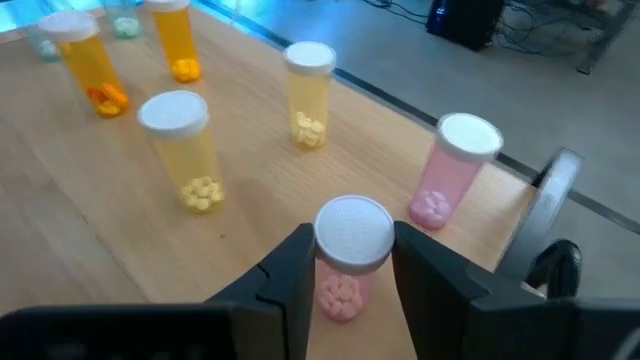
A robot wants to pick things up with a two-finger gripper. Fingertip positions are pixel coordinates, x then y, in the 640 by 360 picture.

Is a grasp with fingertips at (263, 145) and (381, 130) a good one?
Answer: No

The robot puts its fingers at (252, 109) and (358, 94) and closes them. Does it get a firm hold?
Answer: Yes

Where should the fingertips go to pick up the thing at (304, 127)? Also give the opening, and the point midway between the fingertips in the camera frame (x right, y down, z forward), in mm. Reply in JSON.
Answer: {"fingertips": [[268, 98], [347, 102]], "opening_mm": 48, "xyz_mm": [-11, -48, 195]}

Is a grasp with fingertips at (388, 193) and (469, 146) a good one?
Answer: Yes

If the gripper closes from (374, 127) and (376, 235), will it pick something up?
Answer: No

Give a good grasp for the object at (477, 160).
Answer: [[401, 157], [494, 202]]

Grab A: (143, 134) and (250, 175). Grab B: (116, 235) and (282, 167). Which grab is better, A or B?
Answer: A

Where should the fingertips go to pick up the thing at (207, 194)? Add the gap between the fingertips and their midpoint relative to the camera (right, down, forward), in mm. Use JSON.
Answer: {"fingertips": [[134, 173], [237, 145]], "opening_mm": 49, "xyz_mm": [-67, -10, 159]}

